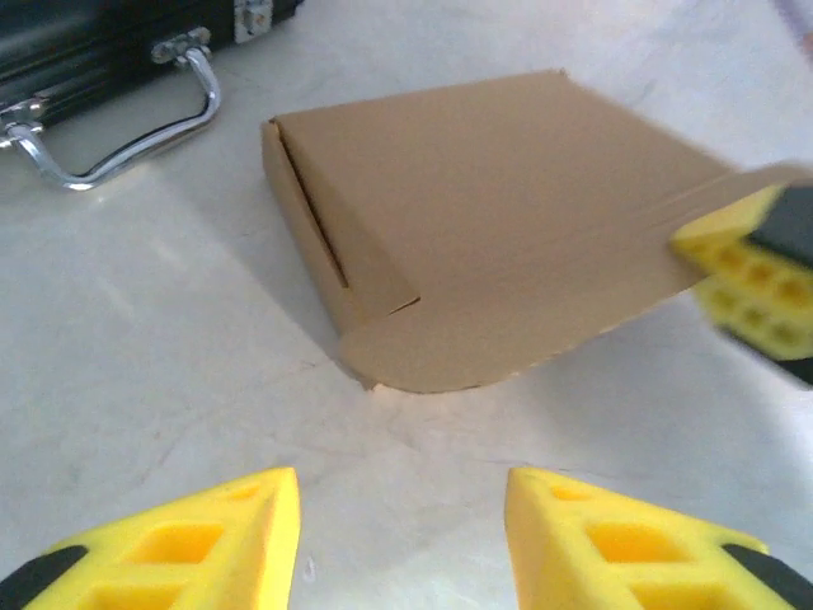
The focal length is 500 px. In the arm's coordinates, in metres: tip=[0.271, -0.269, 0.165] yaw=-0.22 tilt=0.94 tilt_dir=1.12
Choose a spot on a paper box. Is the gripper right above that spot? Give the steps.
Paper box: pixel (496, 216)
Spot straight below the gripper: (302, 526)
Error right in the image ≈ 0.062 m
Error up in the image ≈ 0.118 m
Image right, in the arm's axes = (cos(yaw), sin(yaw)) = (cos(-0.22), sin(-0.22)) = (0.976, -0.218)
Image up, in the arm's axes = (-sin(yaw), cos(yaw)) = (0.218, 0.976)
Move = error right × image right + error up × image up = 0.062 × (0.976, -0.218) + 0.118 × (0.218, 0.976) = (0.086, 0.102) m
Target = tip + move = (0.271, -0.269) + (0.086, 0.102) = (0.357, -0.167) m
Length of the move = √(0.086² + 0.102²) = 0.133 m
Lined up (within 0.02 m)? 0.133 ≥ 0.02, so no
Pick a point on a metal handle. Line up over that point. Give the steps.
Metal handle: pixel (137, 149)
Spot straight below the gripper: (302, 526)
Error right in the image ≈ -0.101 m
Error up in the image ≈ 0.181 m
Image right, in the arm's axes = (cos(yaw), sin(yaw)) = (cos(-0.22), sin(-0.22)) = (0.976, -0.218)
Image up, in the arm's axes = (-sin(yaw), cos(yaw)) = (0.218, 0.976)
Move = error right × image right + error up × image up = -0.101 × (0.976, -0.218) + 0.181 × (0.218, 0.976) = (-0.059, 0.199) m
Target = tip + move = (0.271, -0.269) + (-0.059, 0.199) = (0.212, -0.070) m
Length of the move = √((-0.059)² + 0.199²) = 0.208 m
Already lined up (within 0.02 m)? 0.208 ≥ 0.02, so no
